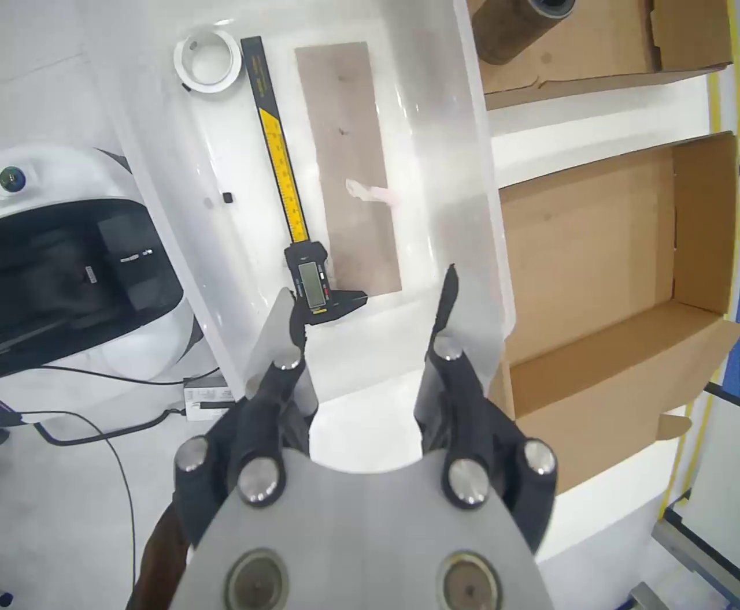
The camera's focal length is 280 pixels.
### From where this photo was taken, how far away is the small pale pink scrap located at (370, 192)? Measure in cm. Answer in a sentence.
From the viewpoint of this photo, the small pale pink scrap located at (370, 192) is 24.8 cm away.

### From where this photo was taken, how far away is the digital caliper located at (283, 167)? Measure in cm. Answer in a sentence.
From the viewpoint of this photo, the digital caliper located at (283, 167) is 22.3 cm away.

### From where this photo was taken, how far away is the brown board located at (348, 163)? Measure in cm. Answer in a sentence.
From the viewpoint of this photo, the brown board located at (348, 163) is 23.8 cm away.

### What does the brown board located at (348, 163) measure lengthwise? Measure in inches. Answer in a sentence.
The estimate for the length of the brown board located at (348, 163) is 8.3 in.

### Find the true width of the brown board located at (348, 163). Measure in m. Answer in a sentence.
The span of the brown board located at (348, 163) from edge to edge is 0.058 m.

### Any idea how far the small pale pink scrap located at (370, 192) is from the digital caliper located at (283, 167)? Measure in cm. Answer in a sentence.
The distance of the small pale pink scrap located at (370, 192) from the digital caliper located at (283, 167) is about 7.7 cm.

